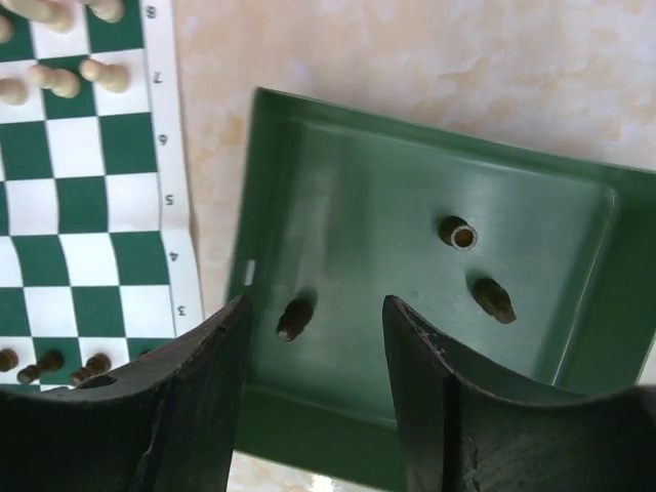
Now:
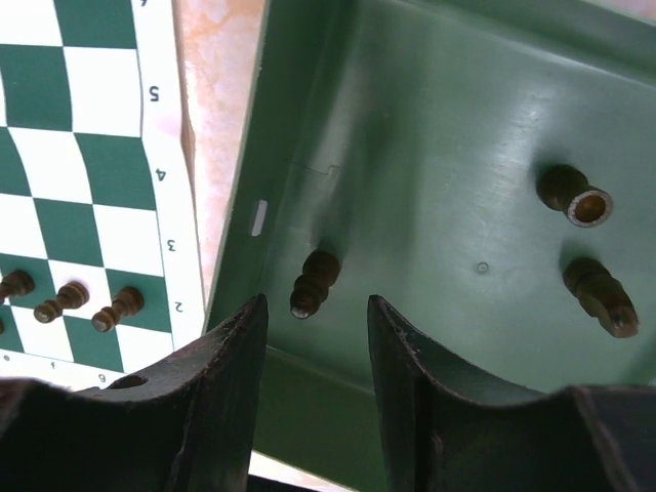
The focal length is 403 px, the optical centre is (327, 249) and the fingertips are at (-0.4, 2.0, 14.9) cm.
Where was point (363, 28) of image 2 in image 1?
[309, 146]
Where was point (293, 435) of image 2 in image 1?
[284, 444]
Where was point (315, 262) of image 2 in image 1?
[294, 306]
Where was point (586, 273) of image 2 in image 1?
[484, 286]
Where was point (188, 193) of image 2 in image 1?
[194, 268]
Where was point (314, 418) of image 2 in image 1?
[300, 433]
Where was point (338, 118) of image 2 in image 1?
[300, 204]
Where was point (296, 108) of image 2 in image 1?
[270, 198]
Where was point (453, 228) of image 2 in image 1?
[392, 270]
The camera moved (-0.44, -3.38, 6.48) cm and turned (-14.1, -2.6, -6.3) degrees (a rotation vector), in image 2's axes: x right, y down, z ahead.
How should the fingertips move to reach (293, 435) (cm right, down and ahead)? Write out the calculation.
Same point in image 1: (284, 444)
Lens distortion: small
With the camera's turn undone = (284, 444) rotated by (14.1, 2.6, 6.3) degrees = (291, 328)
Disparity in y = 328 - 435 = -107 px
Pixels from centre = 328 - 249 = 79 px
Depth = (focal length · move down - pixels from centre · move ahead) / disparity = (403 · (-3.38) - 79 · 6.48) / (-107) = (-1362.14 - 511.92) / (-107) = -1874.06 / (-107) = 17.5 cm
Right of the camera = (x - centre x) · depth / focal length = (293 - 327) · 17.5 / 403 = -1.5 cm
Down from the camera = (y - centre y) · depth / focal length = (435 - 249) · 17.5 / 403 = 8.1 cm
From the fingertips = (right, down, depth) - fingertips = (-1.5, 8.1, 17.5) - (-0.4, 2.0, 14.9) = (-1.1, 6.1, 2.6) cm
Between the fingers? no
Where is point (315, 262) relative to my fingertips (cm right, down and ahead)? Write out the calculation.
Same point in image 1: (294, 306)
Lens distortion: small
With the camera's turn undone = (294, 306) rotated by (14.1, 2.6, 6.3) degrees = (312, 204)
Disparity in y = 204 - 262 = -58 px
Pixels from centre = 204 - 249 = -45 px
Depth = (focal length · move down - pixels from centre · move ahead) / disparity = (403 · (-3.38) - (-45) · 6.48) / (-58) = (-1362.14 - (-291.6)) / (-58) = -1070.54 / (-58) = 18.5 cm
Right of the camera = (x - centre x) · depth / focal length = (315 - 327) · 18.5 / 403 = -0.6 cm
Down from the camera = (y - centre y) · depth / focal length = (262 - 249) · 18.5 / 403 = 0.6 cm
From the fingertips = (right, down, depth) - fingertips = (-0.6, 0.6, 18.5) - (-0.4, 2.0, 14.9) = (-0.2, -1.4, 3.6) cm
Between the fingers? no
